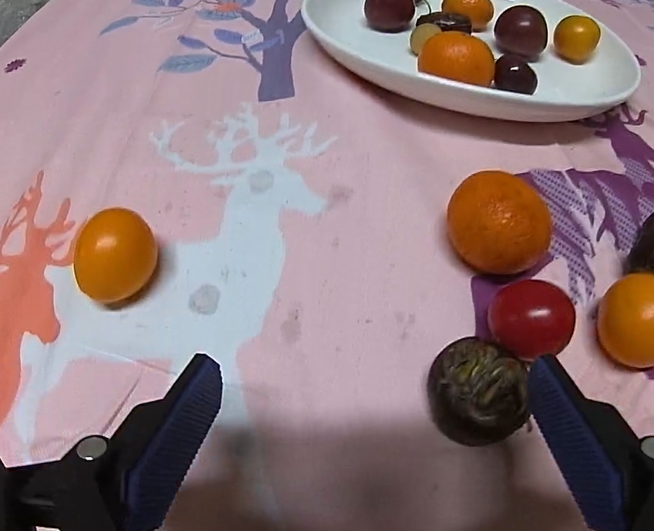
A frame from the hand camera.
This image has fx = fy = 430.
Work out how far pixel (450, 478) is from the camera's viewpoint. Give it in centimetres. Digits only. 12.5
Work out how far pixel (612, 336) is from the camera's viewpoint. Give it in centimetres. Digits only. 13.3
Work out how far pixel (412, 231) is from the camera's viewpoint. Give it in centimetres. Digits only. 18.4
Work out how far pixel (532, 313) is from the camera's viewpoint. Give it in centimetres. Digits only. 13.3
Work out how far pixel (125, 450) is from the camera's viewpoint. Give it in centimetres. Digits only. 7.6
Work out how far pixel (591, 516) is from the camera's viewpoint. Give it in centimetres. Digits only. 6.3
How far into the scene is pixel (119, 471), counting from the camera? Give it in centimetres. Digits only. 7.1
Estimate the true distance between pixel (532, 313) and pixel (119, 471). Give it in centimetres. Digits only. 12.9
